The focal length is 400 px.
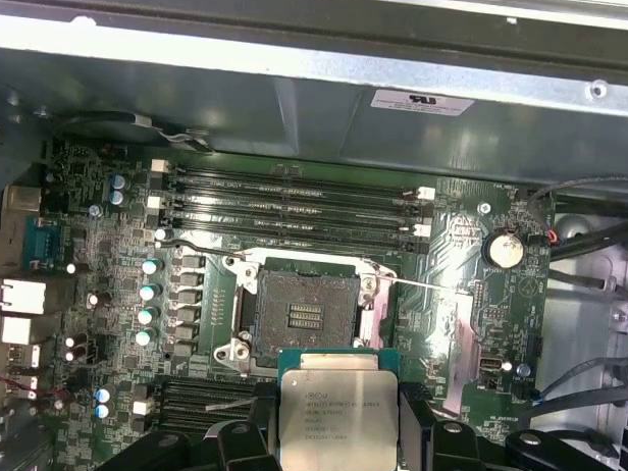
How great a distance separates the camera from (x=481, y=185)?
0.796 ft

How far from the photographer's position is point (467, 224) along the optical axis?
0.243 m

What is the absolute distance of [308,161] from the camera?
0.795 feet

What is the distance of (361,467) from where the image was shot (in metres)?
0.140

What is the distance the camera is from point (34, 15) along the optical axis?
0.294 feet

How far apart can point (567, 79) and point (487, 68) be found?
1.9 cm

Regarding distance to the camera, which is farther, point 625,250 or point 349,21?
point 625,250

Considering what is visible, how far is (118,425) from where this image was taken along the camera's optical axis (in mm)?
241

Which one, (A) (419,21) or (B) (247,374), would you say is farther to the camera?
(B) (247,374)

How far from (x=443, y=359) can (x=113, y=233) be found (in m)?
0.213

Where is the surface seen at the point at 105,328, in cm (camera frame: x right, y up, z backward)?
(-12.6, -5.6, -24.0)

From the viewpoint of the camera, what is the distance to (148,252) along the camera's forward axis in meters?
0.241

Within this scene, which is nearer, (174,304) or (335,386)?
(335,386)

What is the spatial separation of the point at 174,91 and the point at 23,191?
0.123 m

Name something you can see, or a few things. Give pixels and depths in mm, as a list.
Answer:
- open socket (304, 318): 238 mm
- cpu (337, 410): 141 mm
- motherboard (452, 328): 242 mm

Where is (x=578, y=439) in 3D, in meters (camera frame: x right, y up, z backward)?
(0.167, -0.129, -0.249)

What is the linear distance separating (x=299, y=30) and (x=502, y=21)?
4.5 centimetres

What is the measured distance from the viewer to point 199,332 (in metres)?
0.241
